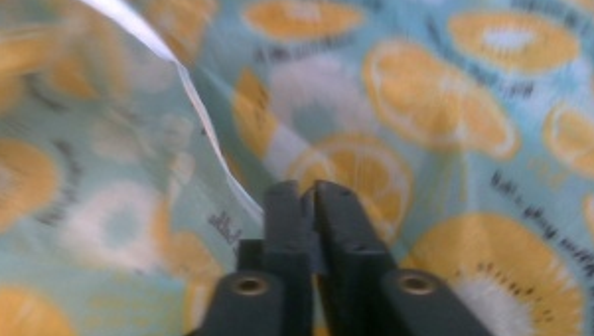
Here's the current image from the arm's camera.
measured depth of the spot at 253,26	17 cm
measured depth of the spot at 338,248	8 cm
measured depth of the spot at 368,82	16 cm
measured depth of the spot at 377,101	15 cm
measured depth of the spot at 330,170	14 cm
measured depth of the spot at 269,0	17 cm
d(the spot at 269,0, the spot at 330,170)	8 cm
